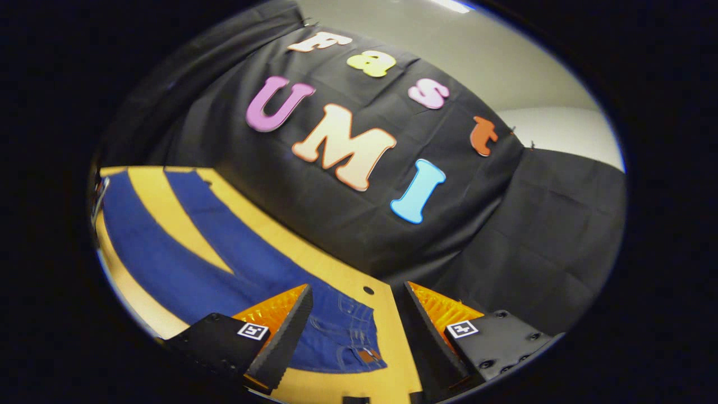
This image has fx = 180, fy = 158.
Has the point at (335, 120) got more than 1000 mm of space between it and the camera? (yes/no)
No
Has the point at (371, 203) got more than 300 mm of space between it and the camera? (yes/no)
Yes
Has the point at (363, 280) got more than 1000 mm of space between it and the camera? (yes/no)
No
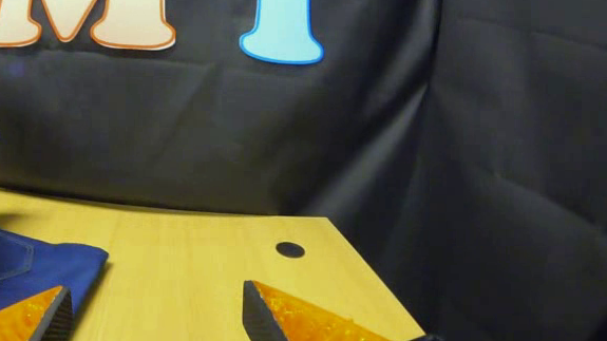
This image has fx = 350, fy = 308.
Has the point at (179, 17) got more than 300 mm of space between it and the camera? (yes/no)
Yes
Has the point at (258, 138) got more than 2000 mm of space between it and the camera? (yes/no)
No
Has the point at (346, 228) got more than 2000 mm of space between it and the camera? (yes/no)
No
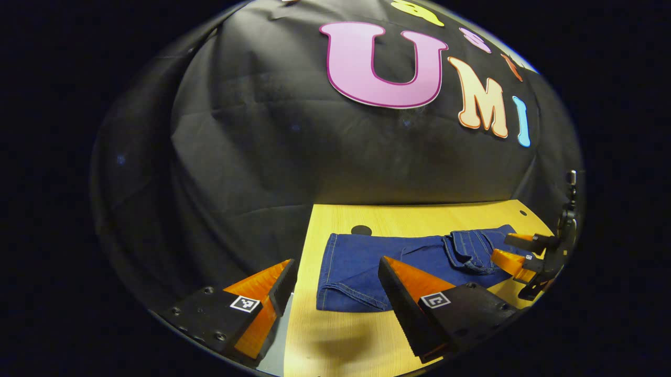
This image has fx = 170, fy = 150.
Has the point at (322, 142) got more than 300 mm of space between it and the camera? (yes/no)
Yes
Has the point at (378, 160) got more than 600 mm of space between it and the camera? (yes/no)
No
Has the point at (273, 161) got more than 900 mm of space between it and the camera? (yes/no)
No
